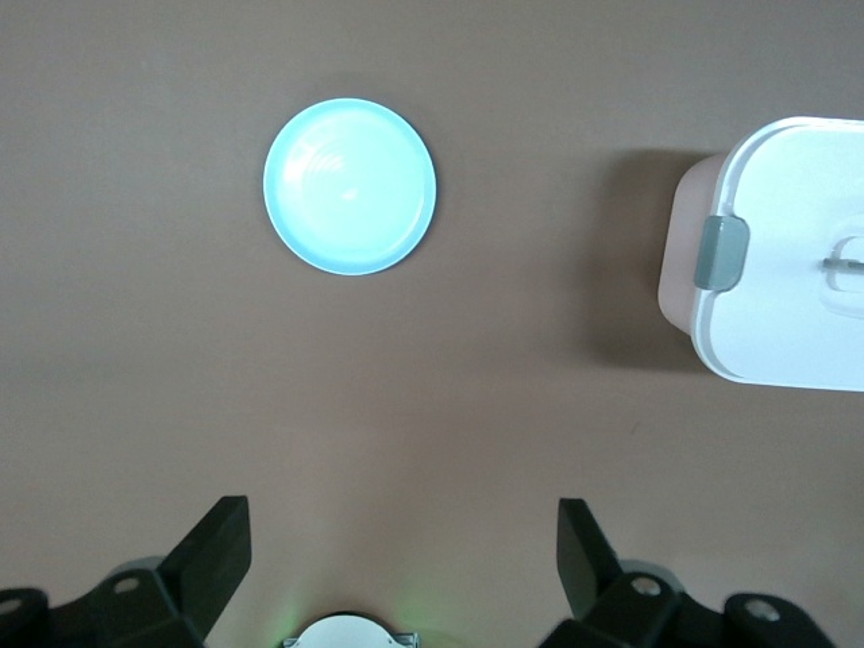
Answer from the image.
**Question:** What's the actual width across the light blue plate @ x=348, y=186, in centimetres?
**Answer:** 18.7

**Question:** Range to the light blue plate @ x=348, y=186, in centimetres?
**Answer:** 57.5

